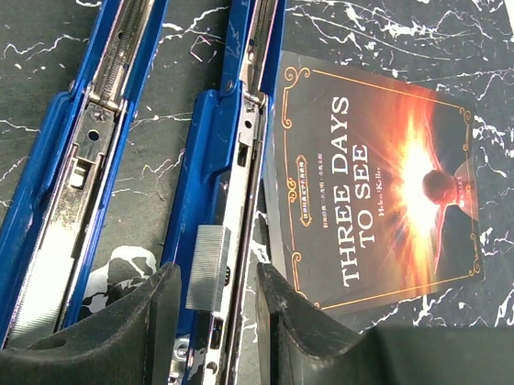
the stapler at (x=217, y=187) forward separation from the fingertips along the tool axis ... 4.3 cm
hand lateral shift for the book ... right by 9.4 cm
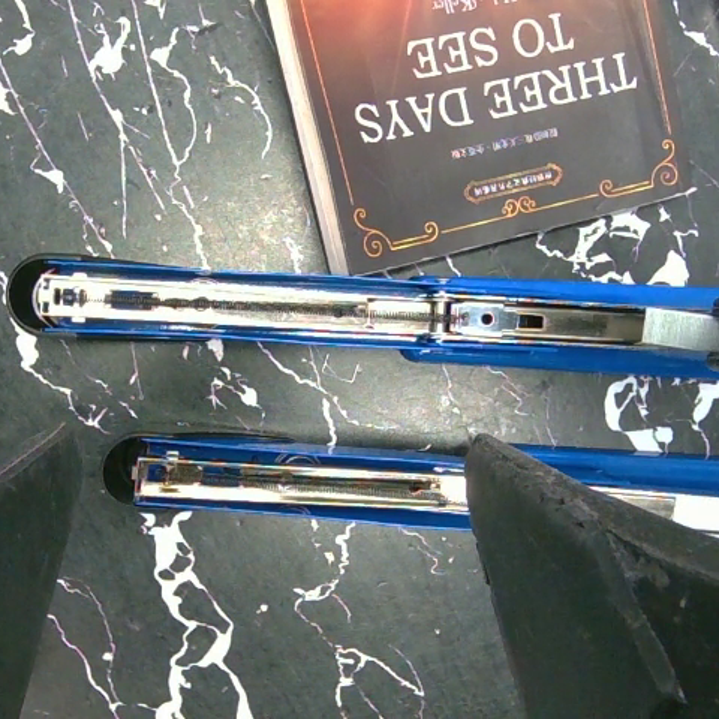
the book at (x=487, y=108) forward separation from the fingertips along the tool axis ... 13.8 cm
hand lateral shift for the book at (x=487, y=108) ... right by 7.8 cm
